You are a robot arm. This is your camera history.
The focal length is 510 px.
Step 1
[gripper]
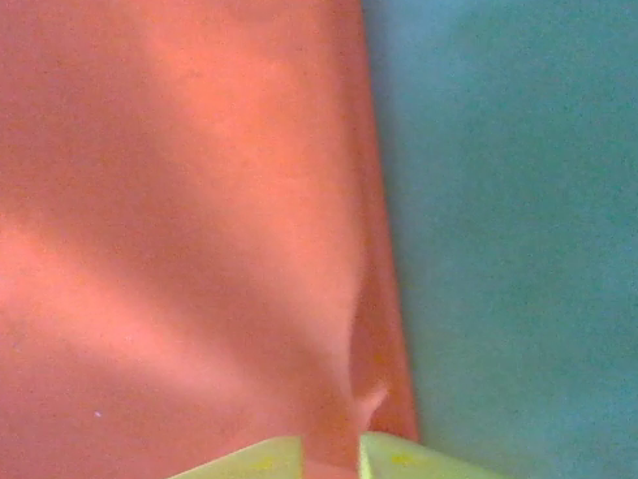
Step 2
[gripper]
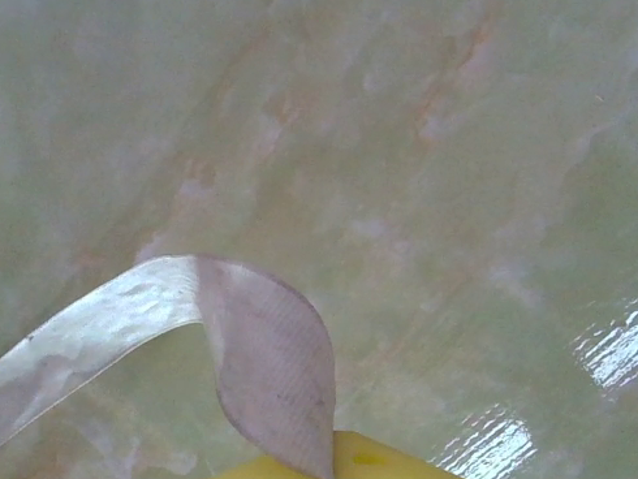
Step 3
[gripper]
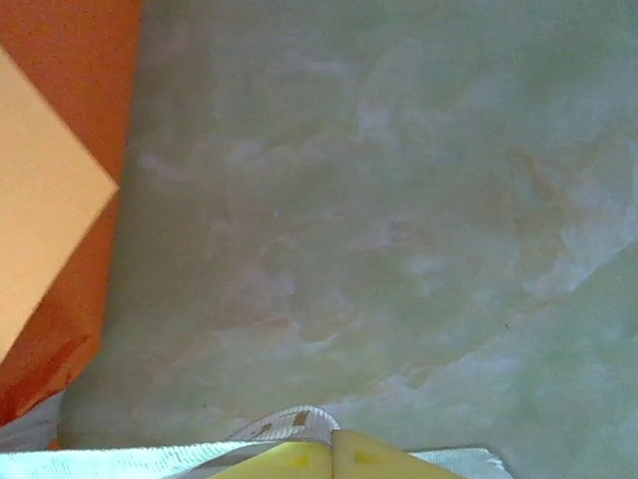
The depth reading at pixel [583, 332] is 17.1 centimeters.
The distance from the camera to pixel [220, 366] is 18.0 centimeters.
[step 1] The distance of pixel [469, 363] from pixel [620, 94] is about 4.7 centimeters.
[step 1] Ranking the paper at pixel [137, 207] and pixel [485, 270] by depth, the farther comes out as the paper at pixel [137, 207].
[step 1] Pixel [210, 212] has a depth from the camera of 9.9 centimeters.
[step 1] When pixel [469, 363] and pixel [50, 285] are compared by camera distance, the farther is pixel [50, 285].
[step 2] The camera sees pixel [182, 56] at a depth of 14.4 centimeters.
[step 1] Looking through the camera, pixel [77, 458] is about 12.6 centimeters away.
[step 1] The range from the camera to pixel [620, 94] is 7.1 centimeters.
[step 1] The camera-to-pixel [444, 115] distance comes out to 8.0 centimeters.
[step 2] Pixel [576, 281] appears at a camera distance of 14.1 centimeters.
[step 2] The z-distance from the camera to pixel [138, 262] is 16.1 centimeters.
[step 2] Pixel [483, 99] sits 13.4 centimeters from the camera.
